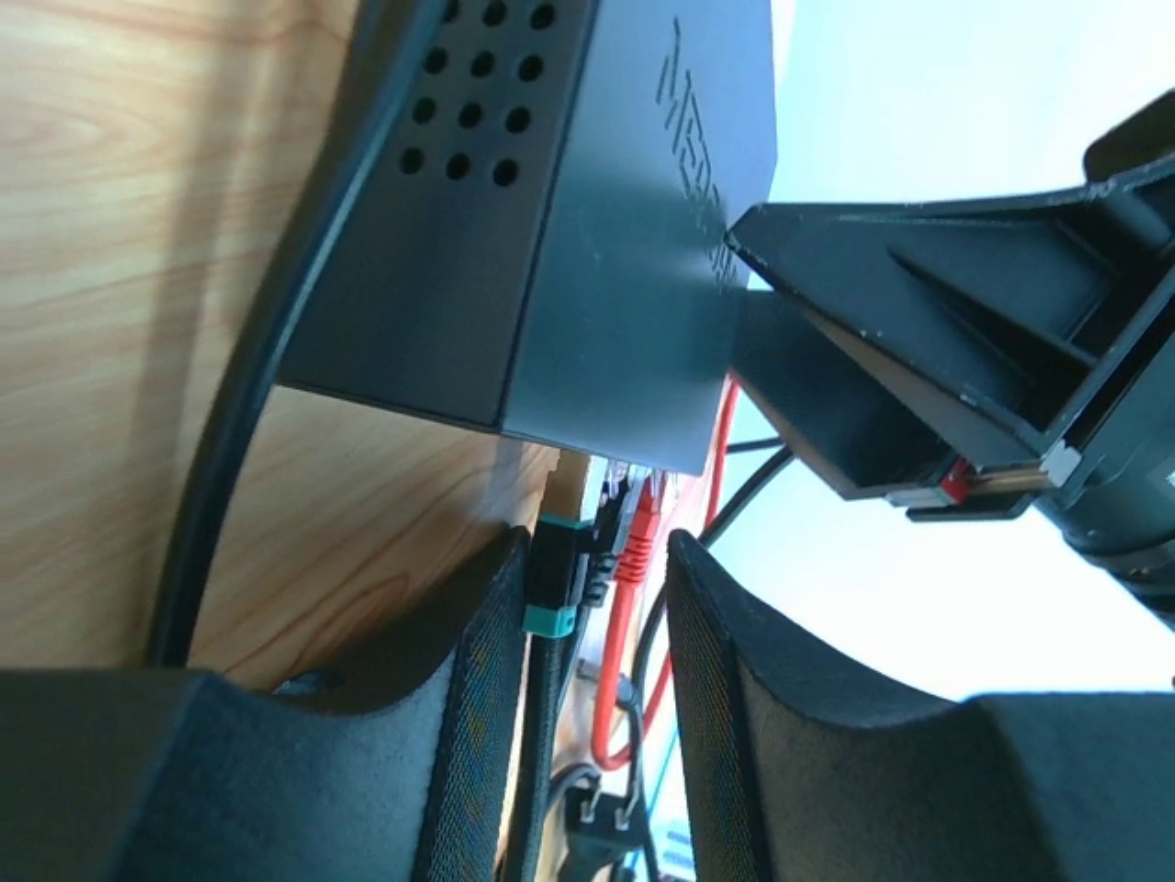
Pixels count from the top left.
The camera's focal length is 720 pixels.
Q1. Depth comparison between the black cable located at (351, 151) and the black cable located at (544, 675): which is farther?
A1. the black cable located at (544, 675)

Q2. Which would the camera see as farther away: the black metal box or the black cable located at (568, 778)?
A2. the black cable

